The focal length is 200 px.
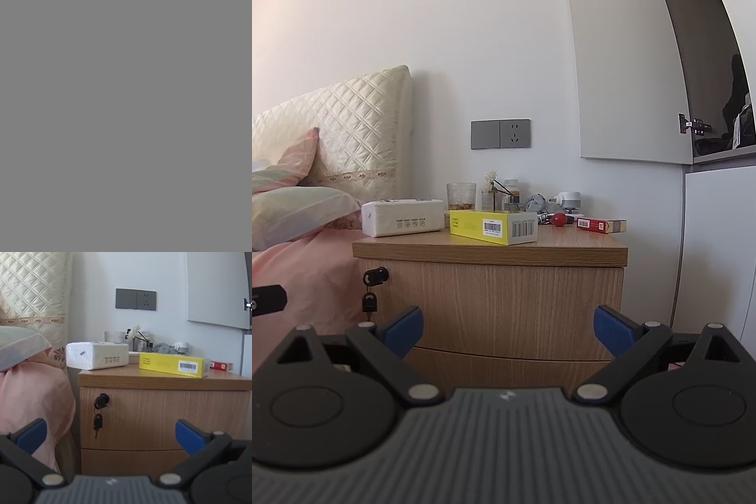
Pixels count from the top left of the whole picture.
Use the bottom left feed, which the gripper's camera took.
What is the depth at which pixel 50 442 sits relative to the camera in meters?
0.35

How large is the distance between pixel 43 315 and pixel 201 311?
0.65 metres

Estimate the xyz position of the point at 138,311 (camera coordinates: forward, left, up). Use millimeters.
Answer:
(799, -54, 278)

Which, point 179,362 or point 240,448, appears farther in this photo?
point 179,362

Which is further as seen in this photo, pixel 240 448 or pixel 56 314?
pixel 56 314

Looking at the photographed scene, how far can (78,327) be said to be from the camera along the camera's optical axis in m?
0.79

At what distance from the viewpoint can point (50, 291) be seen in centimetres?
62.4

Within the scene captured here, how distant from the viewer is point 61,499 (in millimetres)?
48

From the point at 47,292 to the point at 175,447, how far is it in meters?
0.63

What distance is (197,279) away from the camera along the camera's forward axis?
770 mm

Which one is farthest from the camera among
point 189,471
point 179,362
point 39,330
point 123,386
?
point 39,330

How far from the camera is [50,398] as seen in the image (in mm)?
435

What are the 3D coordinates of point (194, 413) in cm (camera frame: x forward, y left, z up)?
(41.1, -15.0, -7.6)

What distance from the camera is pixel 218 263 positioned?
0.76 meters

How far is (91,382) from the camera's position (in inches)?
14.78

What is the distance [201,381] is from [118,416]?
0.608 feet

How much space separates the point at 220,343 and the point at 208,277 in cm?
31.5
